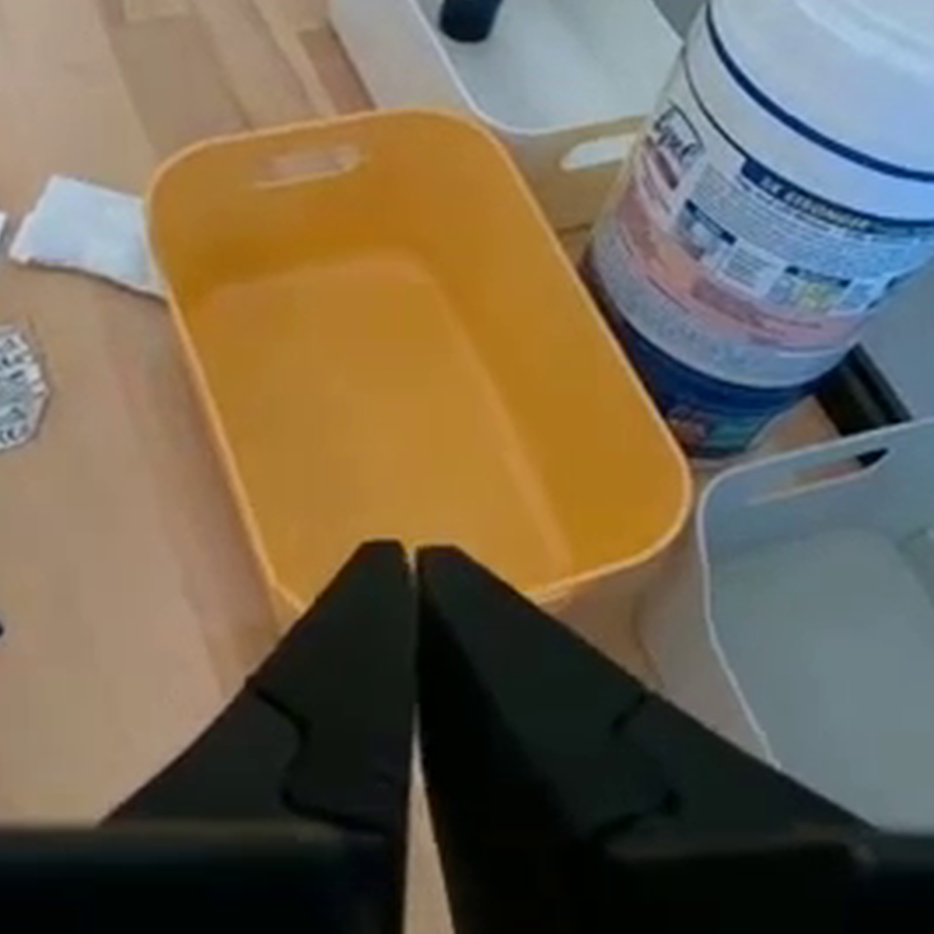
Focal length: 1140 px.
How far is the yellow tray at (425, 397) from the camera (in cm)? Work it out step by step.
True size ~ 15.1 cm
Opposite edges: (216, 430), (585, 301)
Size in the image = sqrt((585 - 216)**2 + (430 - 301)**2) = 391 px
Depth = focal length * true size / size in the image = 1140 * 15.1 / 391 = 44.0 cm
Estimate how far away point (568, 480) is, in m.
0.43
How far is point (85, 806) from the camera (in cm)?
37.4
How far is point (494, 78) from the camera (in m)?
0.58
